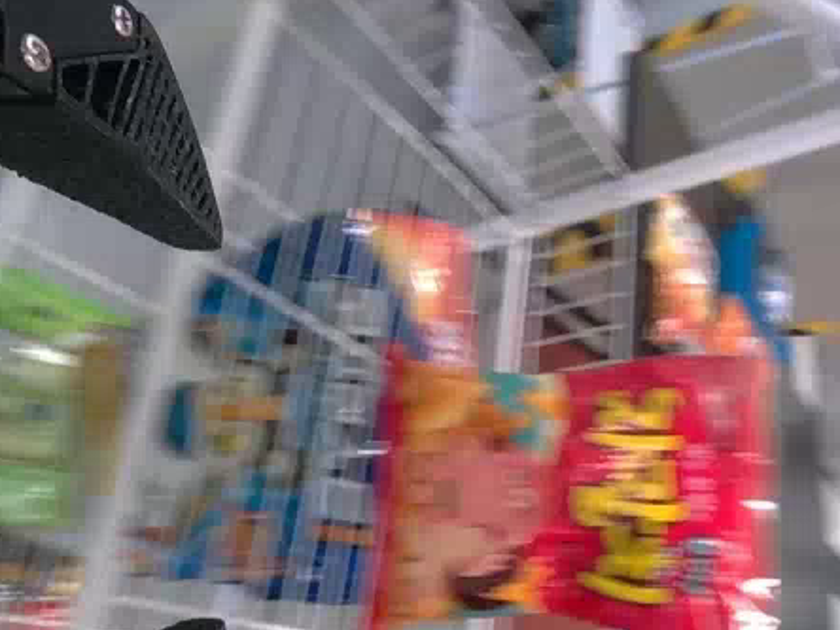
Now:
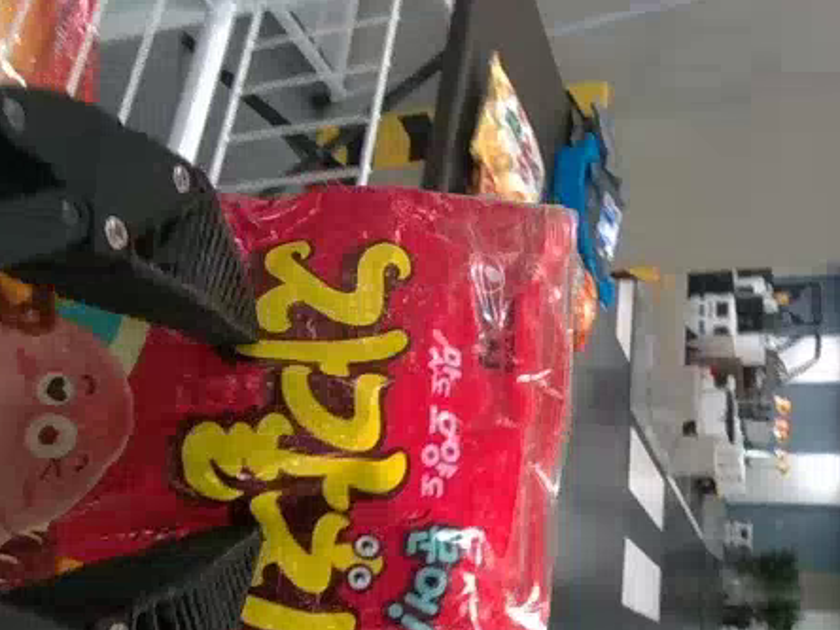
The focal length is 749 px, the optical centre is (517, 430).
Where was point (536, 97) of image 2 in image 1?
[696, 197]
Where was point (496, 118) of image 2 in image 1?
[666, 227]
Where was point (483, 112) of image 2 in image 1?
[655, 225]
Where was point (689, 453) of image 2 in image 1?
out of view
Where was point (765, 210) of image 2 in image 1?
out of view
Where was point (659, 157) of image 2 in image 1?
[817, 222]
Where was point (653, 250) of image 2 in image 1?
[823, 306]
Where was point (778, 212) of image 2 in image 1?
out of view
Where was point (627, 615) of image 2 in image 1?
out of view
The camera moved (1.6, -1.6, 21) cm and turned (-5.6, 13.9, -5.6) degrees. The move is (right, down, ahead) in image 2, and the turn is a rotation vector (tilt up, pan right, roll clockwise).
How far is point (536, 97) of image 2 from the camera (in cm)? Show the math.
Match in image 1: (696, 197)
Lens distortion: small
Without the rotation = (696, 197) rotated by (5.6, -13.9, 5.6) degrees = (539, 133)
Disparity in y = 133 - 97 = 36 px
Pixels from centre = 133 - 430 = -297 px
Depth = (focal length × move down - pixels from centre × move ahead) / disparity = (749 × (-1.6) - (-297) × 21) / 36 = (-1198.4 - (-6237)) / 36 = 5038.6 / 36 = 140.0 cm
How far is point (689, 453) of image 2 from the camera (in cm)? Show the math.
Match in image 1: out of view, so can't triangulate
Depth by eye ≈ 756.8 cm
